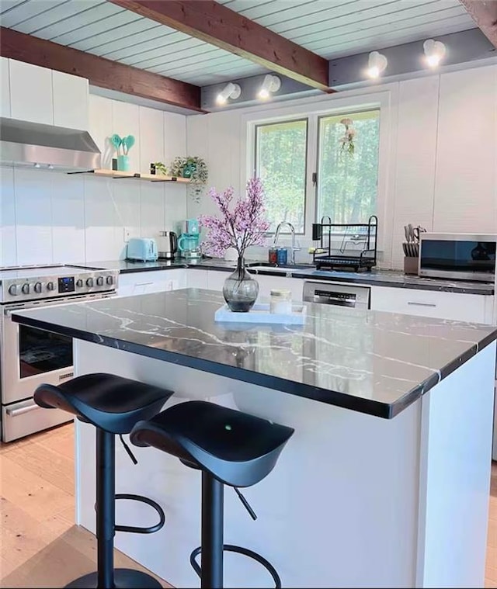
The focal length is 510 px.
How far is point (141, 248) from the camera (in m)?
4.258
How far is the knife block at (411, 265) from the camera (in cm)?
343.8
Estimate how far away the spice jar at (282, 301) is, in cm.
187.5
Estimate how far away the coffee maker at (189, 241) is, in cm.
474.2
